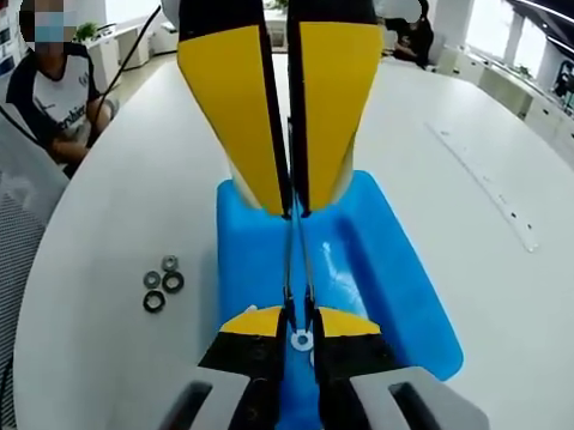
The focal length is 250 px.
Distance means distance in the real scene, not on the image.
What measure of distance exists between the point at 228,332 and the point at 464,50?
3.907 meters

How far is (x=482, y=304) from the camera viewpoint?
170 mm

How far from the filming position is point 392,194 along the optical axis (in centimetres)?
26.2

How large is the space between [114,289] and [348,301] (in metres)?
0.189

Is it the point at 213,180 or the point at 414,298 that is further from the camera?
the point at 213,180

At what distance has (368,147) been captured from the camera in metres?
0.321

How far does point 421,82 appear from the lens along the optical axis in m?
0.596

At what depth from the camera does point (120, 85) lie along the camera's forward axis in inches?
100.30

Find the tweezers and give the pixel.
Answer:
(288,260)

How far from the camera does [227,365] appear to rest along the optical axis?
65 mm

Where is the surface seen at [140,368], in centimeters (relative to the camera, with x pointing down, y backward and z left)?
(10.9, -13.2, 10.4)

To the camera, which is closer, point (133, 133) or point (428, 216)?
point (428, 216)

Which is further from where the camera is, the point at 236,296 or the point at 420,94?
the point at 420,94

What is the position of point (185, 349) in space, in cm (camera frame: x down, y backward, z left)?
(9.4, -14.8, 7.1)

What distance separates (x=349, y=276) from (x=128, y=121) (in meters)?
0.416

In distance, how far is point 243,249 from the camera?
20.4 cm

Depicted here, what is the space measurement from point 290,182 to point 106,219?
244 millimetres

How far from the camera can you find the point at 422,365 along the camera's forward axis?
121 millimetres
